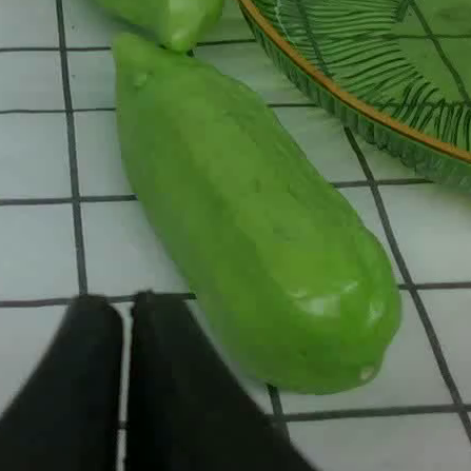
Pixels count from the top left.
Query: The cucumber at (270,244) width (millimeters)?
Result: 45 millimetres
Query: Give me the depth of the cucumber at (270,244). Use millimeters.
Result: 232 millimetres
